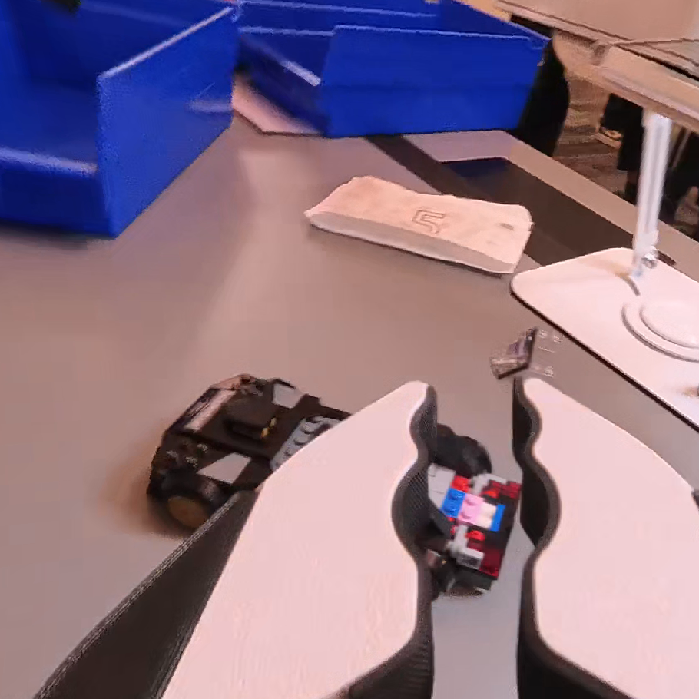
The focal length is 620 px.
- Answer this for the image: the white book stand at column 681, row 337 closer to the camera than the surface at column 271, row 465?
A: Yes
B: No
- B
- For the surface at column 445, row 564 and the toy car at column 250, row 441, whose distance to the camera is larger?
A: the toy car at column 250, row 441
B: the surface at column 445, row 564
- A
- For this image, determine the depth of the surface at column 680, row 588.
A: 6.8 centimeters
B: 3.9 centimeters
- A
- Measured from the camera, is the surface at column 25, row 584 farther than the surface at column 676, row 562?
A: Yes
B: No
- A
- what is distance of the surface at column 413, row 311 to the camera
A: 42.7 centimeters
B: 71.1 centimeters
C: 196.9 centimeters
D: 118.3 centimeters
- A
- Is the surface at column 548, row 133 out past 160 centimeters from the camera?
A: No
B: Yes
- B
